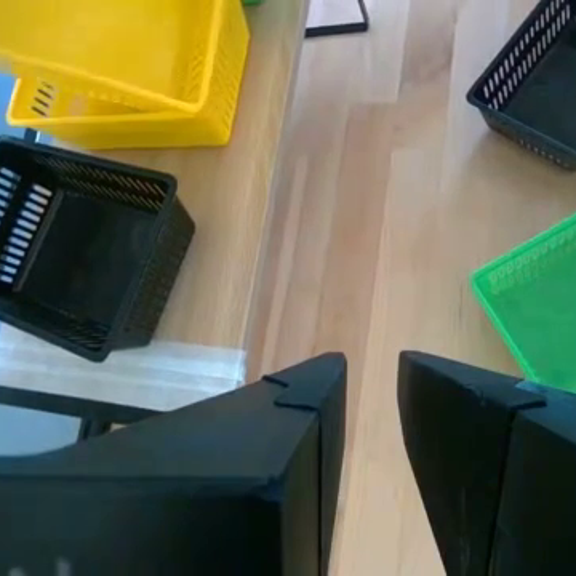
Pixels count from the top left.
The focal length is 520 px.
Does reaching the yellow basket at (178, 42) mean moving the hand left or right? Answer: left
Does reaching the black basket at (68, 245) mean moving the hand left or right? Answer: left
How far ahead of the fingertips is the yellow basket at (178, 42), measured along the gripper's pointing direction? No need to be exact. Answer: around 33 centimetres
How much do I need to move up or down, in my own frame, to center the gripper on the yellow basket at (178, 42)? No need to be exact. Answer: 10 centimetres up
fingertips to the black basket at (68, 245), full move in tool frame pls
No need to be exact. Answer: 20 centimetres left, 4 centimetres down, 27 centimetres forward
